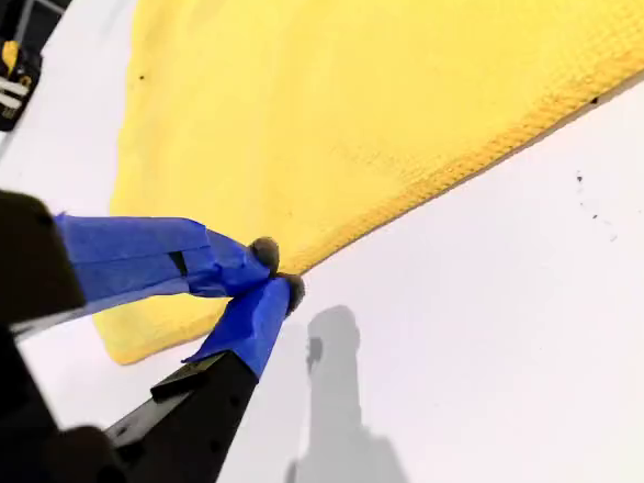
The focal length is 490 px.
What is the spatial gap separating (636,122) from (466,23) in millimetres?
62

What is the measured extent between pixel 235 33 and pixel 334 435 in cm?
21.3

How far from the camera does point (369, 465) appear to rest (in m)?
0.139

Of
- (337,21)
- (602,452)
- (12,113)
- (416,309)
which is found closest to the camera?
(602,452)

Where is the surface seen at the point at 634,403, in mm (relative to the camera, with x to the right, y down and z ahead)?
(63, 33, 101)

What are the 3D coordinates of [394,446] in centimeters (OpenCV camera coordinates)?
(2.0, 5.5, 13.6)

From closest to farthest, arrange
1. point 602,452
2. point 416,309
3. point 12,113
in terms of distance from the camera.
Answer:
point 602,452, point 416,309, point 12,113

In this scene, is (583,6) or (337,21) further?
(337,21)

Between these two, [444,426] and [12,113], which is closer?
[444,426]

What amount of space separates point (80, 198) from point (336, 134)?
0.298 metres

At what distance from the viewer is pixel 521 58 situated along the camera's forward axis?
0.444 feet

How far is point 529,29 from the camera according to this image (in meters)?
0.136

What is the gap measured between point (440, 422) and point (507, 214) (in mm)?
57

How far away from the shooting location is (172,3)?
0.346 m

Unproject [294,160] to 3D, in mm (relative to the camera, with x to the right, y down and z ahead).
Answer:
(-11, -32, 198)

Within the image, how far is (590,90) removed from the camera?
0.122 metres

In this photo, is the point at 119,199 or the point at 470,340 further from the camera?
the point at 119,199

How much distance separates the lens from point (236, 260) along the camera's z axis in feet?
0.382

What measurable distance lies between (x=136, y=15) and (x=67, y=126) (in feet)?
0.552

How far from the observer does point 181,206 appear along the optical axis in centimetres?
25.9

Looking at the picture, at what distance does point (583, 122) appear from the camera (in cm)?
12.3

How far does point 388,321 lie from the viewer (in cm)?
14.8

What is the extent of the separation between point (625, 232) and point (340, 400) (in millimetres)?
90
